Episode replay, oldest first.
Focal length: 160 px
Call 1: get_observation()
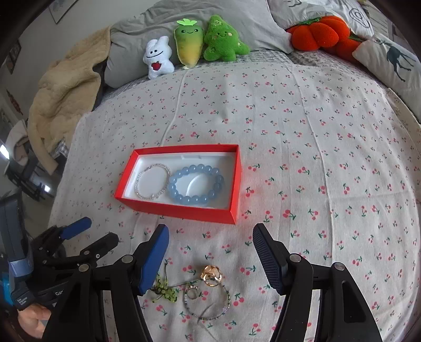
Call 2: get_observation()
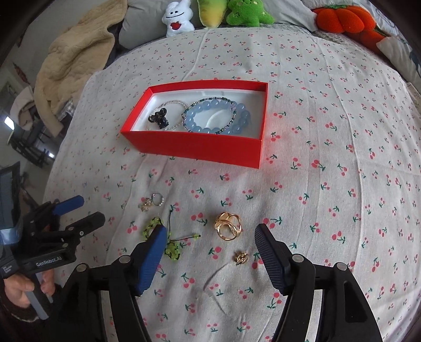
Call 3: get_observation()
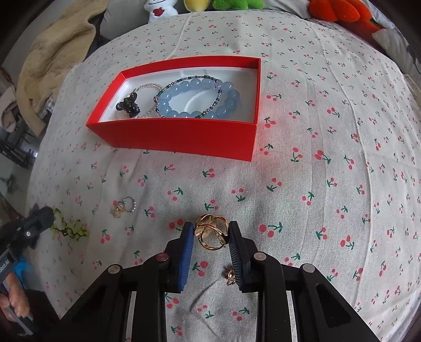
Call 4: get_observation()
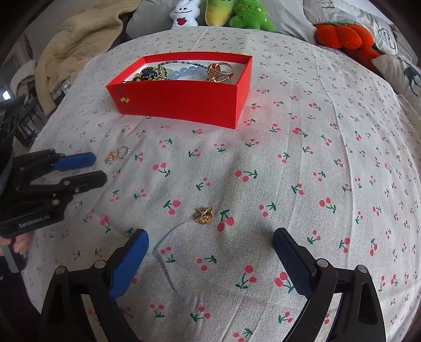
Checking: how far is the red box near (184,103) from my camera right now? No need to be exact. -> approx. 16 cm
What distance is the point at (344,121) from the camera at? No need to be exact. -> approx. 16 cm
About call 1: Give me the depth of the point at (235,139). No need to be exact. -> approx. 27 cm
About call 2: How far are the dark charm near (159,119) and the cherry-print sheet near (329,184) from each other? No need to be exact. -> approx. 22 cm
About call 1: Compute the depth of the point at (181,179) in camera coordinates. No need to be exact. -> approx. 23 cm
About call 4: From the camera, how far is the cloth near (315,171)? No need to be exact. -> approx. 13 cm
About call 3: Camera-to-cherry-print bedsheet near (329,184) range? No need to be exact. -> approx. 12 cm
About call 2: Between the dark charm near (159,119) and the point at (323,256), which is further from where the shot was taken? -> the dark charm near (159,119)
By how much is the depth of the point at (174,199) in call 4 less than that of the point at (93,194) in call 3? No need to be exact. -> 3 cm
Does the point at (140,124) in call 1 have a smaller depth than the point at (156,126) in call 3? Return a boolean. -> false
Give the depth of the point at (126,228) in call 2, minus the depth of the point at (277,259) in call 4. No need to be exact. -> 9 cm
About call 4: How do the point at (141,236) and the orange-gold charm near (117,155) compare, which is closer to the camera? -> the point at (141,236)
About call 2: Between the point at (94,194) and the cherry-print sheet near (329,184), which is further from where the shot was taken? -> the point at (94,194)
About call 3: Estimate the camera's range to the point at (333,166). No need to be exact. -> approx. 13 cm
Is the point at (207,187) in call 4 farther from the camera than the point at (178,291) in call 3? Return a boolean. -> true
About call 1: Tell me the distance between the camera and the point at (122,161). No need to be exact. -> approx. 33 cm
